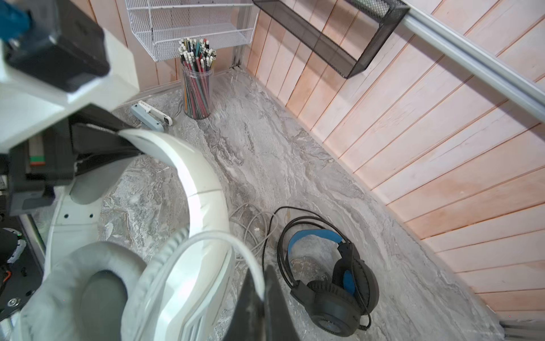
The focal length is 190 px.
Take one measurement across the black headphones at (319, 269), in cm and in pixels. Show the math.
Real span ≈ 17.5 cm
Edges: (290, 291), (354, 246)
Apparent span = √((354 − 290)² + (291 − 246)²) = 78 px
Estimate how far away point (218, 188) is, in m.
0.16
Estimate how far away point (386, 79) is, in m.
0.50
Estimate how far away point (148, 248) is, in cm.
38.6
